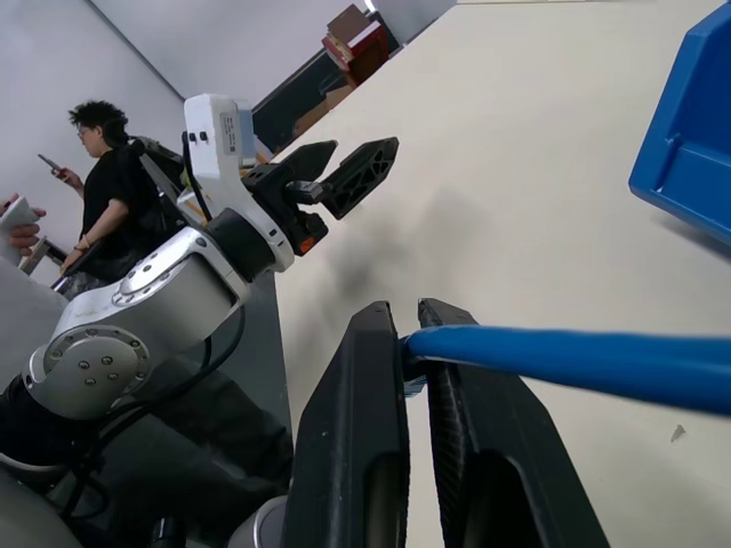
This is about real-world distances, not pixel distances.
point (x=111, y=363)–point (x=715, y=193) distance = 305mm
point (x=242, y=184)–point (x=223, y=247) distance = 39mm
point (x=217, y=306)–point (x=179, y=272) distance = 33mm
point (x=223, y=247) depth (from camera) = 270mm
